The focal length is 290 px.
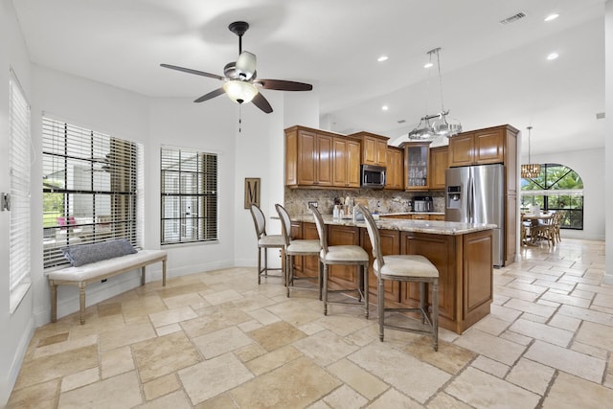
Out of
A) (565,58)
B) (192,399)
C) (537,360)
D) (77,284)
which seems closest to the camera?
(192,399)

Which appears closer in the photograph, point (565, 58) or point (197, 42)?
point (197, 42)

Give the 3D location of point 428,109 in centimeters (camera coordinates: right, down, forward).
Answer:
(268, -208, 630)

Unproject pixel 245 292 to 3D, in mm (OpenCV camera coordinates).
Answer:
(-765, 1108, 3615)

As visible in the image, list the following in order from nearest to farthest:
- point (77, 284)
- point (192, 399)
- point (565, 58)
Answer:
point (192, 399) → point (77, 284) → point (565, 58)

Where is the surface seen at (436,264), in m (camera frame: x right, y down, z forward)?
(1.16, 0.54, 2.56)

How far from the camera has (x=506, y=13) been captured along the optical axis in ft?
10.2

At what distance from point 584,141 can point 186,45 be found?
421 inches

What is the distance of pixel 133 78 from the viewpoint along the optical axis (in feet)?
11.8

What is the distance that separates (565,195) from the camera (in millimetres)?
9953

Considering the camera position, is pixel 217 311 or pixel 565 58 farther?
pixel 565 58

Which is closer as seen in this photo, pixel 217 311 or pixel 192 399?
pixel 192 399

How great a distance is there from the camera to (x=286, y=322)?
2723mm

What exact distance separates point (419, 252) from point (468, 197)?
10.2 feet

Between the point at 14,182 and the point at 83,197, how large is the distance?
3.73ft

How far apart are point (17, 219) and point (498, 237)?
247 inches

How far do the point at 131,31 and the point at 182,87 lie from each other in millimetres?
1285

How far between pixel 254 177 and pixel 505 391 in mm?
4048

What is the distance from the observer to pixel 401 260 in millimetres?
2400

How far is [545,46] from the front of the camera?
12.8 ft

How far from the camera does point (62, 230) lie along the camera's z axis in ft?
10.5

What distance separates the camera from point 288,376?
189cm

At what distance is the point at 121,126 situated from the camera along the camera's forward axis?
12.5 feet
